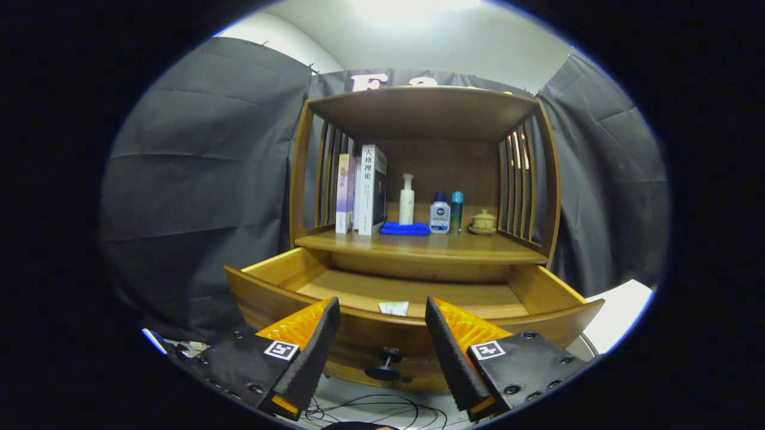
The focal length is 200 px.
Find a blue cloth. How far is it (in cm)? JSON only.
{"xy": [418, 229], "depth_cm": 52.3}
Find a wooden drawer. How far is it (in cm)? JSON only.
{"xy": [532, 302], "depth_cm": 27.4}
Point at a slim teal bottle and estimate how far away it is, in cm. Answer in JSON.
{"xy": [455, 221], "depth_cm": 56.1}
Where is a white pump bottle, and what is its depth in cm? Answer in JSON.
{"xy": [407, 193], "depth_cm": 57.5}
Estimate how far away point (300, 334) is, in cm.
8.6
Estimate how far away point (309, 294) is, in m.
0.37
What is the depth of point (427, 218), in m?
0.67
